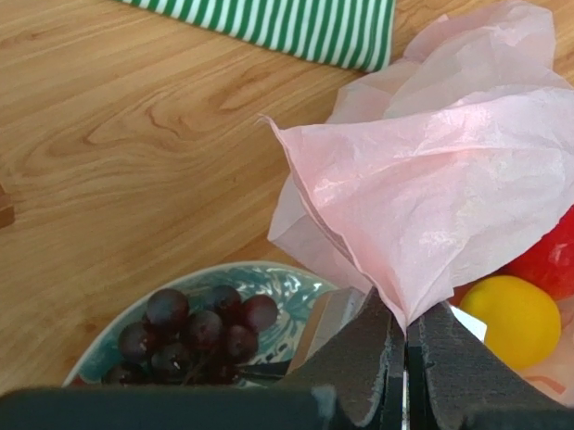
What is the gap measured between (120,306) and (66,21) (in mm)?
174

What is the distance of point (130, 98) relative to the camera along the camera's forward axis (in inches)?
15.62

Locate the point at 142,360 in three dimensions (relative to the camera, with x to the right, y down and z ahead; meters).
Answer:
(-0.068, 0.071, 0.315)

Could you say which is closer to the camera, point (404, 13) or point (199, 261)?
point (199, 261)

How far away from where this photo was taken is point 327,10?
45.1 centimetres

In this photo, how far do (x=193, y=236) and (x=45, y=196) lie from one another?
83mm

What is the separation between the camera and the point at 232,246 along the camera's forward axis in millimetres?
402

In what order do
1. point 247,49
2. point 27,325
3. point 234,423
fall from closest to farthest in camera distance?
point 234,423 < point 27,325 < point 247,49

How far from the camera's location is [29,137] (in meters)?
0.37

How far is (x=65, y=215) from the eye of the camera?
37.2cm

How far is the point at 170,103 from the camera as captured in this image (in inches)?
15.95

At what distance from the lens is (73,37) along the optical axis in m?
0.39

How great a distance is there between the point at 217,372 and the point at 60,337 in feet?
0.30

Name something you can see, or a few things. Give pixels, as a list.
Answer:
- plastic bag [451, 167]

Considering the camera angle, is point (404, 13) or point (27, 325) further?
point (404, 13)

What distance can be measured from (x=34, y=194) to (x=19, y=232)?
23 millimetres

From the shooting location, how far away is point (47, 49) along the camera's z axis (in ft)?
1.26

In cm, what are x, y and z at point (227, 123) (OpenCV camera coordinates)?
(-3.7, -6.1, 41.6)
